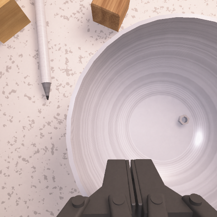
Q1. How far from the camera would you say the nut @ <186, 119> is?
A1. 18.5 centimeters

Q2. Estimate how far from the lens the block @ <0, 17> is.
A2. 17.0 centimeters

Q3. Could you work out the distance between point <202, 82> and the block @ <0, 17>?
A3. 20.3 centimeters

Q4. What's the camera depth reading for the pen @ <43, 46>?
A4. 18.8 centimeters

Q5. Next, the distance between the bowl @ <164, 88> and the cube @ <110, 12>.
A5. 9.3 centimeters

